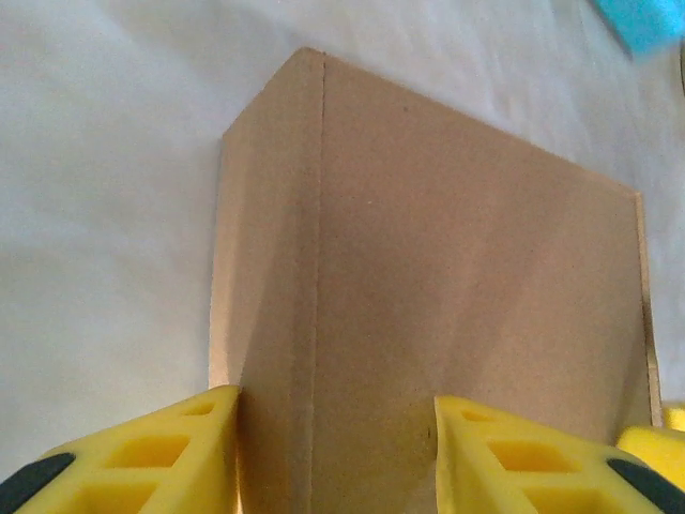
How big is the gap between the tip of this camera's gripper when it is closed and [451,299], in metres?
0.037

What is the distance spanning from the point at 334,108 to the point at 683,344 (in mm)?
364

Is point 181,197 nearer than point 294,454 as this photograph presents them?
No

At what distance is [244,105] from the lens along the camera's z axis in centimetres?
12.8

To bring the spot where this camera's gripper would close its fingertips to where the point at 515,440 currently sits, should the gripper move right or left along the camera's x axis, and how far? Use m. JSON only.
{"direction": "right", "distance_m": 0.030}

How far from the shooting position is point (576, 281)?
0.133 metres

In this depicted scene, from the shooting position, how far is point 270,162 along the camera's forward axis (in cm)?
9.3

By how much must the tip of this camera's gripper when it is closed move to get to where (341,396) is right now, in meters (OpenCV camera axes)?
(0.000, -0.008, -0.012)

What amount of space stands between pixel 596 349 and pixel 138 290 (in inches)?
5.55

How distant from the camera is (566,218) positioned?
0.133 meters

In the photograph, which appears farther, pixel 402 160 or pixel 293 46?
pixel 293 46

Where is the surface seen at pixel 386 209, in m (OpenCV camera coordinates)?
(0.011, -0.011, 0.093)

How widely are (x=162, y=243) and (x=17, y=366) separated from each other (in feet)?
0.141

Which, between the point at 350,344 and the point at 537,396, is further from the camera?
the point at 537,396

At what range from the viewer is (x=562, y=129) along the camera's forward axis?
0.752ft

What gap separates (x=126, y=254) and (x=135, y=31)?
0.196 feet

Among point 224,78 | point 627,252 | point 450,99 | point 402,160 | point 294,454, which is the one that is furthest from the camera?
point 450,99

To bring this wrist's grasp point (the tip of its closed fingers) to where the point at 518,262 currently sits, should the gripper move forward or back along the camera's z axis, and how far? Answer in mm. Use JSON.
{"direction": "forward", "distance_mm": 23}

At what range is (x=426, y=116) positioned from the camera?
10.4 cm

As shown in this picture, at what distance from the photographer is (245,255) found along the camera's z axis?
9.9cm

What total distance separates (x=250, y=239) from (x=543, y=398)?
91 mm

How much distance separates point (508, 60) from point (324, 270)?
178 millimetres

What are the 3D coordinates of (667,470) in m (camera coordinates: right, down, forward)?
(0.089, 0.056, 0.111)

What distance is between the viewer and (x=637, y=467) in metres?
0.062

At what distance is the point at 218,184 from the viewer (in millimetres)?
123

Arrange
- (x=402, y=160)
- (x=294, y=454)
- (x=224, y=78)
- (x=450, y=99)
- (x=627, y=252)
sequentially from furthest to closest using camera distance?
(x=450, y=99) > (x=627, y=252) > (x=224, y=78) > (x=402, y=160) > (x=294, y=454)

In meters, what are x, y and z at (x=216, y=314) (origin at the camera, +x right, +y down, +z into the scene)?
(-0.032, 0.014, 0.113)
